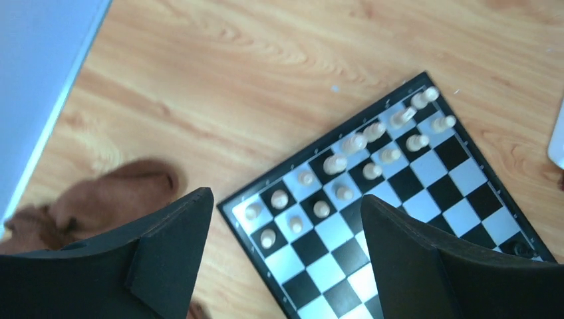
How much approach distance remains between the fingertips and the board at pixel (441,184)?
10.5 centimeters

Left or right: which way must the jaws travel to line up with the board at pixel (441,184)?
Right

